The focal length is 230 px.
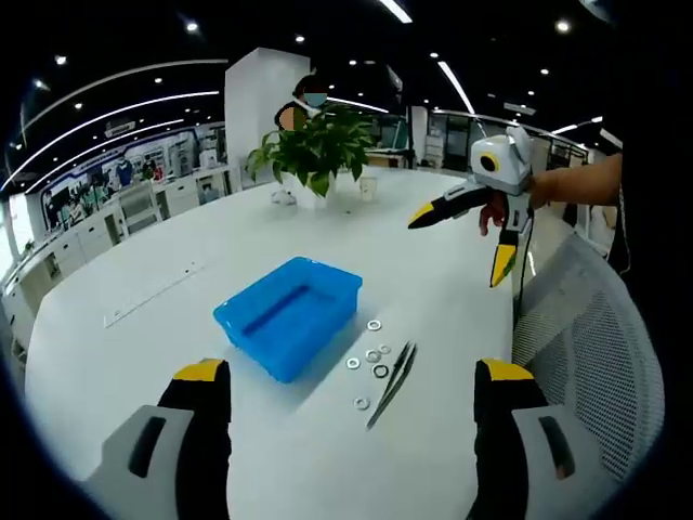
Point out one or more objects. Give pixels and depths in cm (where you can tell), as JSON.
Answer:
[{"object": "mesh office chair", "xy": [585, 379]}, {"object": "washers", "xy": [374, 359], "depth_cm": 25.1}]

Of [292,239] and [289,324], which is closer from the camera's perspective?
[289,324]

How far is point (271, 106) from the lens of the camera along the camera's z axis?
2949mm

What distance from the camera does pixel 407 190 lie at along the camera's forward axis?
1000 millimetres

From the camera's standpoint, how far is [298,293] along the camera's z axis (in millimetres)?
354

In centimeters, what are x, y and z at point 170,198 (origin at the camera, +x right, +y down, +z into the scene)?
(-195.0, -67.3, 183.6)

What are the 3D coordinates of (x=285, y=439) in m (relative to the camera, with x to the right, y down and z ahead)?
(-0.062, 0.168, 0.161)

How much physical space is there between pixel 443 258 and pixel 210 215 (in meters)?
0.804

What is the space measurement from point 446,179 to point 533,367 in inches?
52.90

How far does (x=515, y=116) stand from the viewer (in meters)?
3.702

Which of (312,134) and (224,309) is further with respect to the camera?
(312,134)

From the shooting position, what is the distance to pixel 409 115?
5.034ft

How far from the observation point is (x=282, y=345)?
0.263m

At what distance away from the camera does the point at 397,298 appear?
347 millimetres

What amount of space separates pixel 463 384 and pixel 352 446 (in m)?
0.140

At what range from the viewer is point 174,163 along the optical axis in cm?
223.7

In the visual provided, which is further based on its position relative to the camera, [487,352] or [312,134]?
[312,134]

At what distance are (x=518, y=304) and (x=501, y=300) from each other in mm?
42
